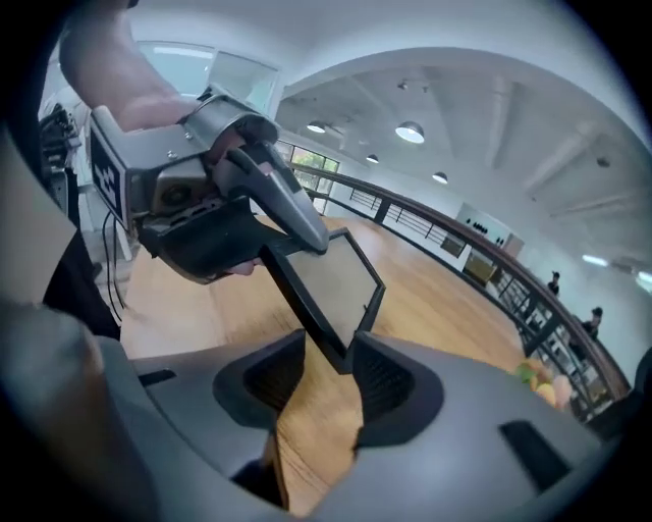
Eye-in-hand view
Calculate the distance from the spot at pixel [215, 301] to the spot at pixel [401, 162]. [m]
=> 6.341
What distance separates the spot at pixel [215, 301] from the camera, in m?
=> 0.186
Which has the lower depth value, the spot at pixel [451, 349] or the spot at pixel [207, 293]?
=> spot at pixel [207, 293]
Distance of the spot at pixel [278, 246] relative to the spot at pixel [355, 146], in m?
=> 6.132
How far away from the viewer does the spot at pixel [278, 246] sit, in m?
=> 0.121
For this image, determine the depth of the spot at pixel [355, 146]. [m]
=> 4.717
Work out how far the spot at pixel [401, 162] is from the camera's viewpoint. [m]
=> 4.689
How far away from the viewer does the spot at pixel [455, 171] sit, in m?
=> 3.543
